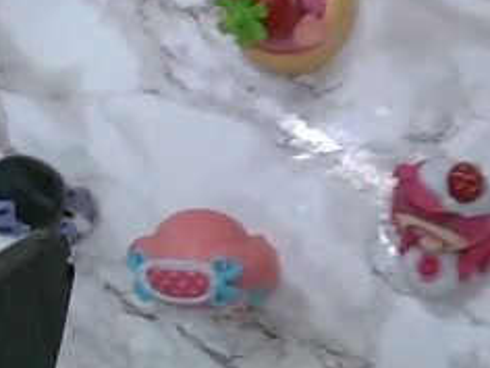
**Question:** What would the pink round toy at <198, 263> measure tip to tip in millimetres?
**Answer:** Around 56 mm

**Question:** Give me the width of the pink round toy at <198, 263>, please. Measure in millimetres.
**Answer:** Around 36 mm

**Question:** How far does the pink round toy at <198, 263> lie from the point of view of this shot in millimetres?
**Answer:** Around 291 mm

**Question:** Estimate, in the real 3D scene, the distance from the pink round toy at <198, 263> to the pink-and-white plastic toy at <443, 202>. Measure in millimetres.
**Answer:** Around 90 mm

**Question:** How far off is the pink-and-white plastic toy at <443, 202> from whoever took this picture in millimetres?
**Answer:** Around 271 mm

